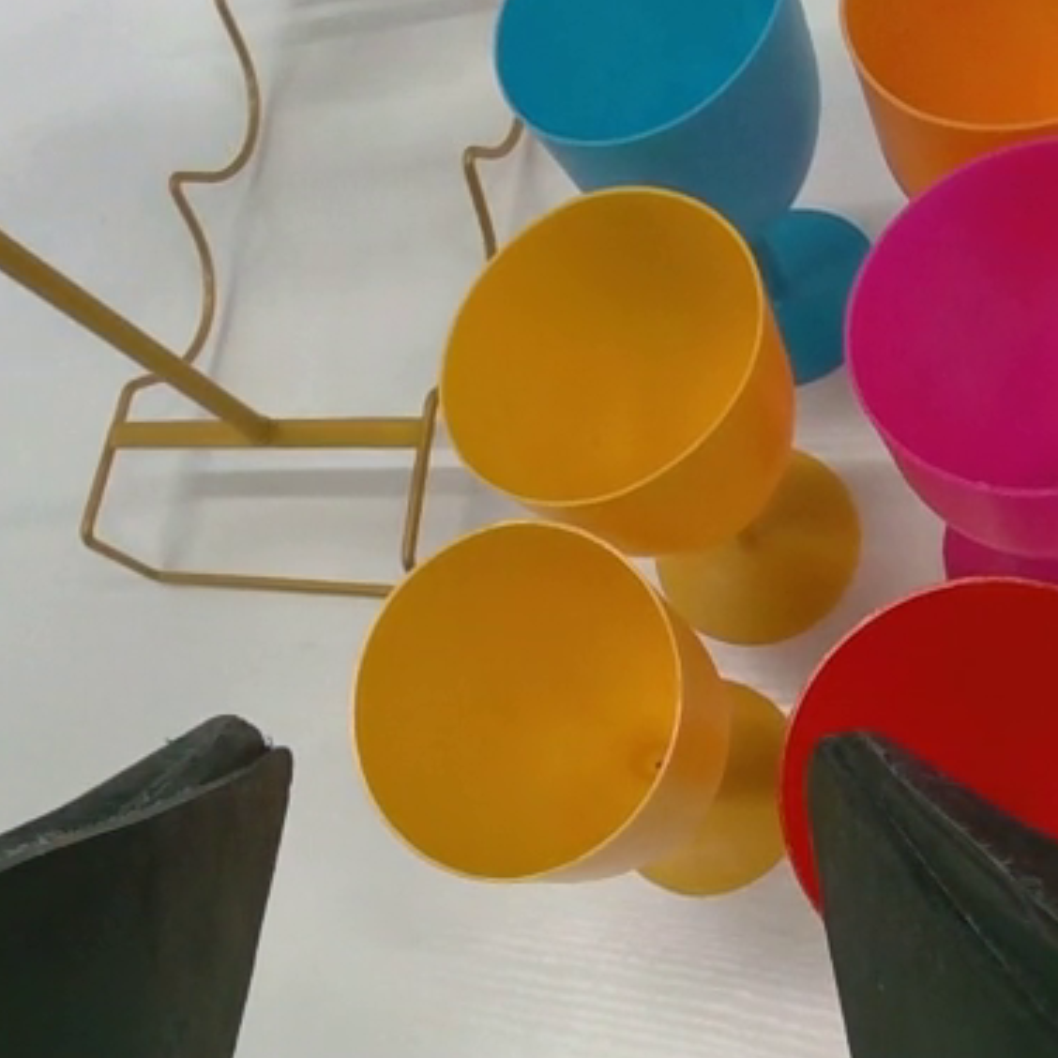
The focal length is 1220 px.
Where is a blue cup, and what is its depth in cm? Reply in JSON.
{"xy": [657, 68], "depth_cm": 34.0}
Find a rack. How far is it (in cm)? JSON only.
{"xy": [234, 431], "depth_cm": 47.7}
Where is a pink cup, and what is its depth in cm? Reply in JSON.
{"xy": [1056, 327], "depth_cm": 31.1}
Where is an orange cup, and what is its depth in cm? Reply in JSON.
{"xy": [1022, 26], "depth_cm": 31.0}
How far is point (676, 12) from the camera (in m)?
0.335
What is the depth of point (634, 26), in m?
0.338
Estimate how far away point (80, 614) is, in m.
0.549
